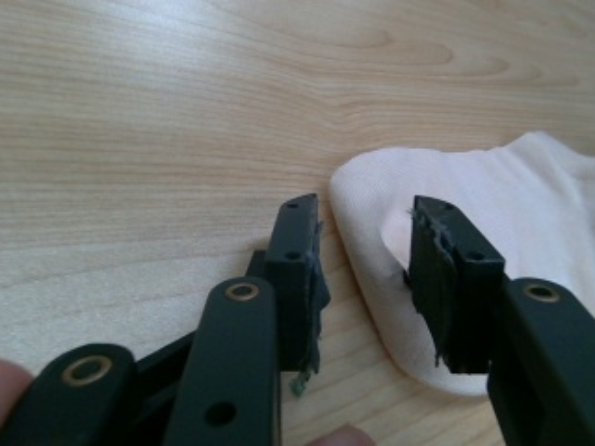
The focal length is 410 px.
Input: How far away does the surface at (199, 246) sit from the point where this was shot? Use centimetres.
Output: About 10.1 centimetres.
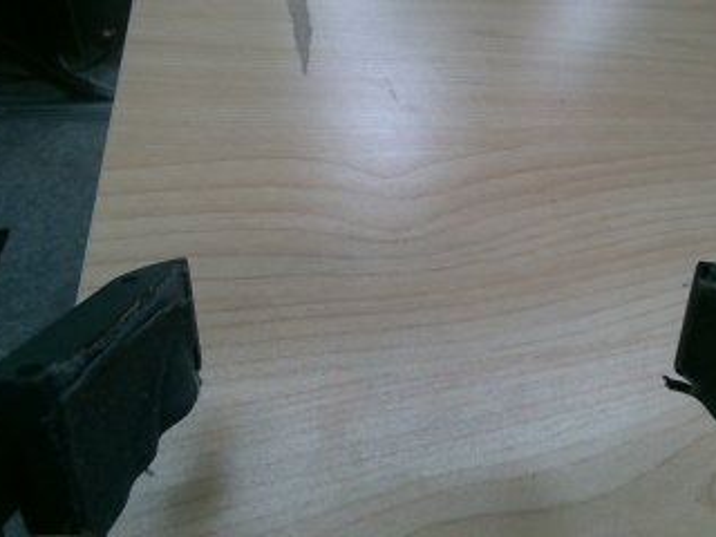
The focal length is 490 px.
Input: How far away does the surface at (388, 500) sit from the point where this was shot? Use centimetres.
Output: About 10.5 centimetres.
